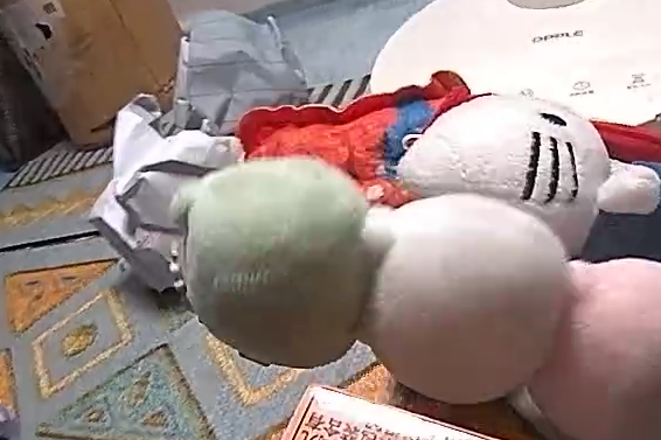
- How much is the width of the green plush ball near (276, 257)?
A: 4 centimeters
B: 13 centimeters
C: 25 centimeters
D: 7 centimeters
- A: 4 centimeters
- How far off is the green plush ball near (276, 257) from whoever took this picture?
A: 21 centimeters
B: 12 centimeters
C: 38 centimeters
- B: 12 centimeters
